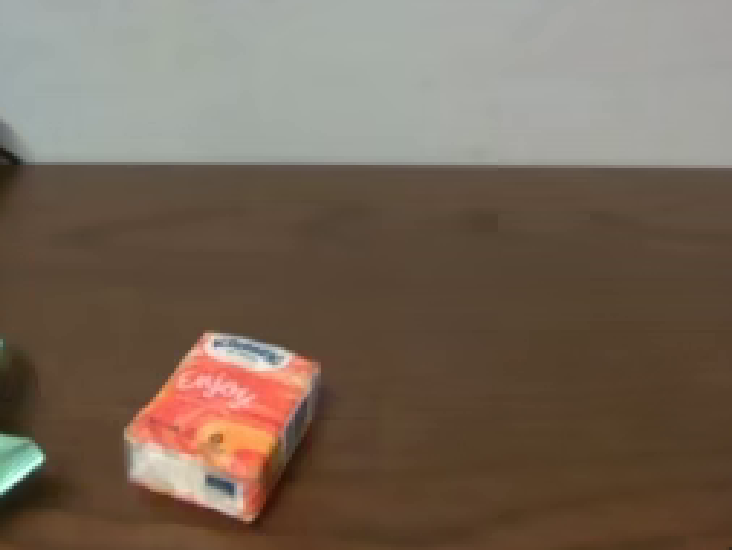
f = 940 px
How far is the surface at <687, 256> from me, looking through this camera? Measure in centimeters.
52.4 cm, roughly.

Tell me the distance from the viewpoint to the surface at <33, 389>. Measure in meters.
That's 0.388 m.

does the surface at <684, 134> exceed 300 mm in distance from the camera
yep

